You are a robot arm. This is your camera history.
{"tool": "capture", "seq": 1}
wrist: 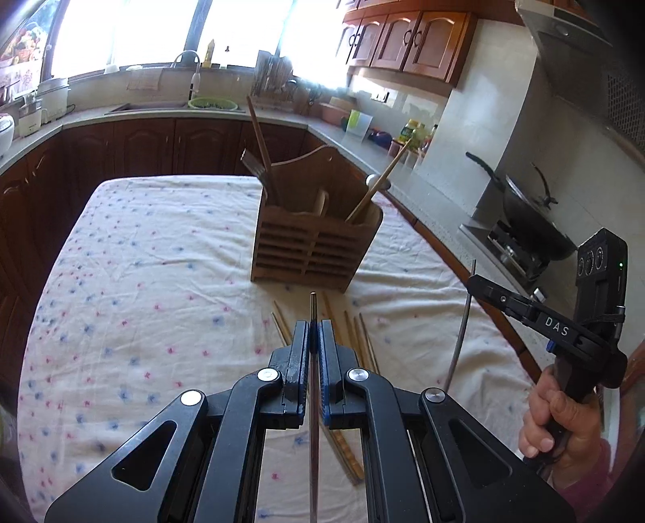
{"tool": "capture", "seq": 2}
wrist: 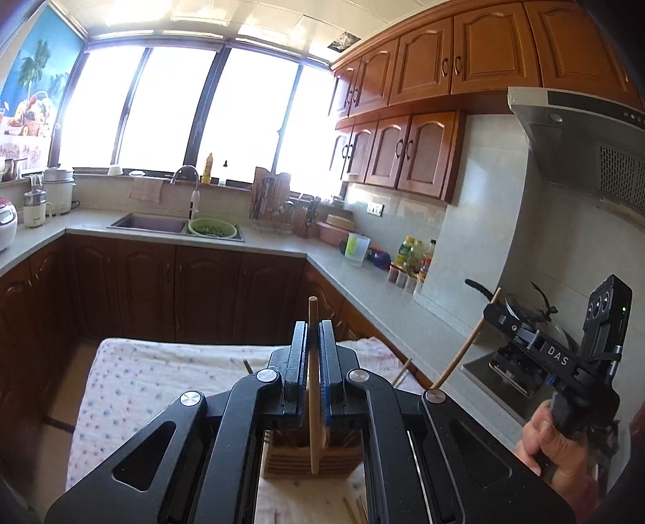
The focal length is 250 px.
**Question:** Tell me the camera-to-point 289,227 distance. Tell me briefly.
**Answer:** Close to 67.8 inches.

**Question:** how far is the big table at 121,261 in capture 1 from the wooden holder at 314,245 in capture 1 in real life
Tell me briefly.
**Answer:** About 10.8 inches, straight-line.

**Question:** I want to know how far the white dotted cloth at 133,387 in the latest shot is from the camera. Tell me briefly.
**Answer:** Around 13.7 inches.

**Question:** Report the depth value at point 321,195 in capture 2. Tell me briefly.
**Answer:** Depth: 79.3 inches.

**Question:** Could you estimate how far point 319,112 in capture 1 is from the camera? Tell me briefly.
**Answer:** About 60.7 inches from the camera.

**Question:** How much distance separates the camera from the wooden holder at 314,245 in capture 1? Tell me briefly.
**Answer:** Roughly 12.0 inches.

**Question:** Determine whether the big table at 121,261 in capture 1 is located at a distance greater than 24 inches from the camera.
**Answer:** nope

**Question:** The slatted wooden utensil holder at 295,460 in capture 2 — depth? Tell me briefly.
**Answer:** Maybe 10.0 inches.

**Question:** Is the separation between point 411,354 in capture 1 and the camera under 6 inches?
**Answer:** nope

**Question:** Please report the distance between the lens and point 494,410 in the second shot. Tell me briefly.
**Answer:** I'd say 15.7 inches.

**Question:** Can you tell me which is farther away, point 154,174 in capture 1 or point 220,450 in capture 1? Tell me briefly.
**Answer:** I think point 154,174 in capture 1.

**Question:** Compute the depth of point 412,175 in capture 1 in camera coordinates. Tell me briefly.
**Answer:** Depth: 37.1 inches.

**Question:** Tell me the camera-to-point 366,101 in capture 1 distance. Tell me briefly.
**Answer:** 61.6 inches from the camera.

